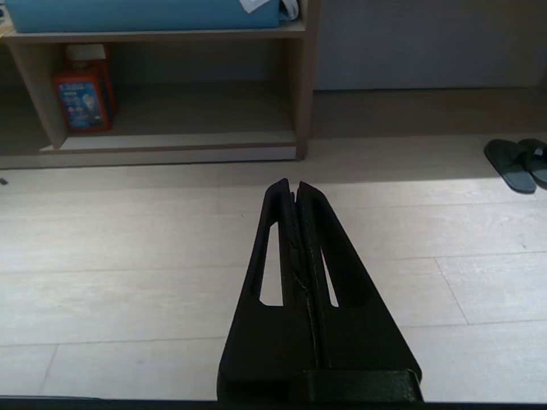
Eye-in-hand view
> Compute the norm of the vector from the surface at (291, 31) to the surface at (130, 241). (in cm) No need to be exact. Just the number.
72
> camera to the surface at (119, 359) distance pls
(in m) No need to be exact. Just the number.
0.75
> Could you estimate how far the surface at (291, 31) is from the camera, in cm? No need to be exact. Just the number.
100
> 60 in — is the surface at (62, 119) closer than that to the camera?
yes
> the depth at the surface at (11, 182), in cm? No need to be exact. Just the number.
116
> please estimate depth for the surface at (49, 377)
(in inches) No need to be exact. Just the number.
28
